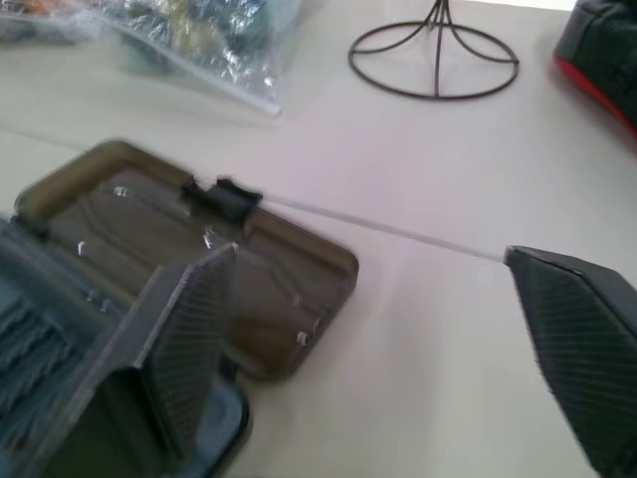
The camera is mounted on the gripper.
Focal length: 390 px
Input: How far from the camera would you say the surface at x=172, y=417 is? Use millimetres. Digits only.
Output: 63
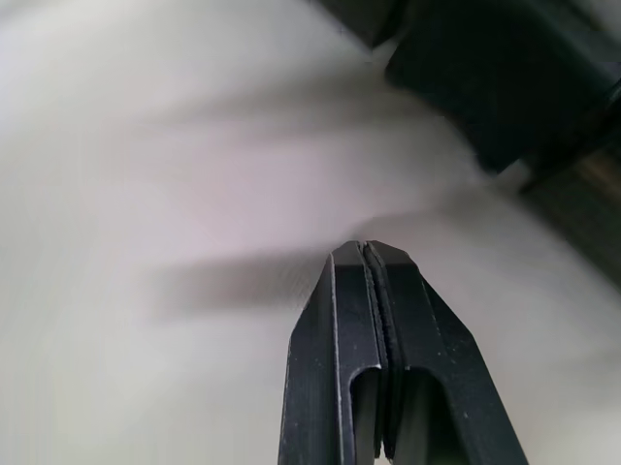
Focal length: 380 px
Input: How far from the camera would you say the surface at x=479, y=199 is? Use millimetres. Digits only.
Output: 95
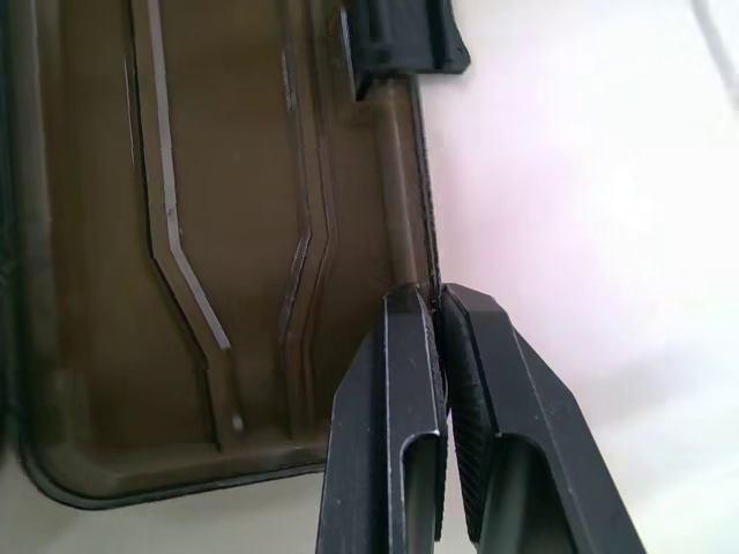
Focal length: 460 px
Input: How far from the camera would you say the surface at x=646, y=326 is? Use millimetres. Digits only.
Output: 112
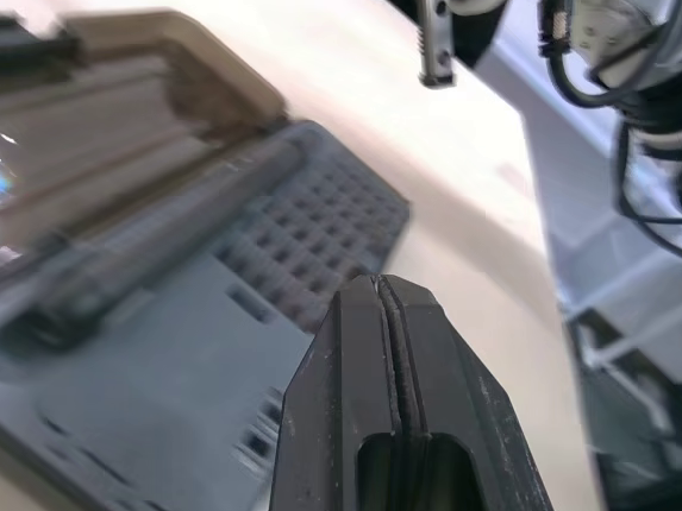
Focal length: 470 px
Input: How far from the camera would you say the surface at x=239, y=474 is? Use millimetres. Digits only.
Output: 126
